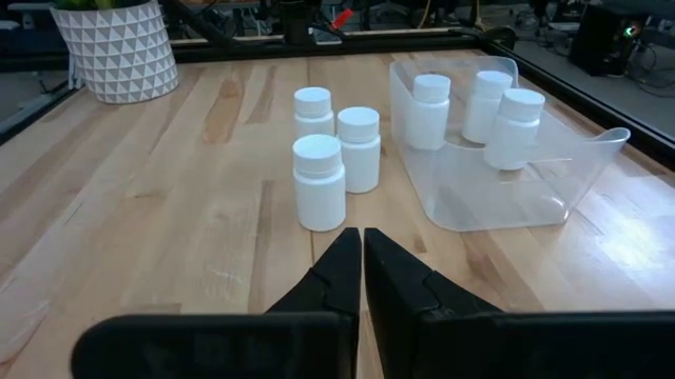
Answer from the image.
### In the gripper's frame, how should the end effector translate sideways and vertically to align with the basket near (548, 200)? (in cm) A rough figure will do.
The gripper should go 15cm to the right and 4cm down.

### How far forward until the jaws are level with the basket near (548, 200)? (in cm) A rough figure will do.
14cm in the pointing direction.

